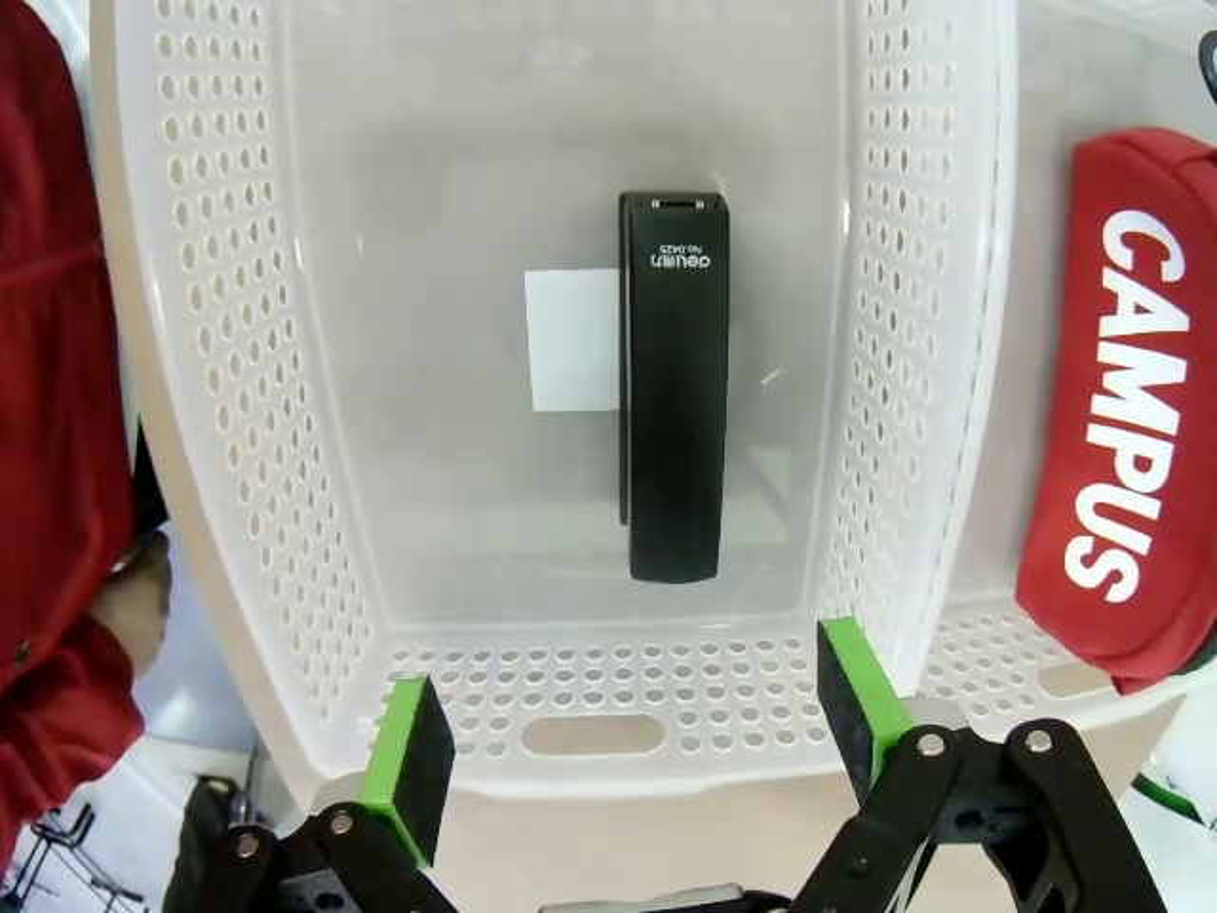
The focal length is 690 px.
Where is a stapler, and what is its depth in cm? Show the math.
Location: (676, 385)
Endpoints: (672, 583), (675, 193)
Size in pixels = sqrt((675 - 672)**2 + (583 - 193)**2) = 390 px
Actual size ~ 11.8 cm
Depth = focal length * actual size / size in pixels = 690 * 11.8 / 390 = 20.9 cm
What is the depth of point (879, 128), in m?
0.181
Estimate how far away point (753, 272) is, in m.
0.219
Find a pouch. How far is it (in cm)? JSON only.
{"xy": [1117, 409], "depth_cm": 20.4}
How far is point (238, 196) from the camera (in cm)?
17.6
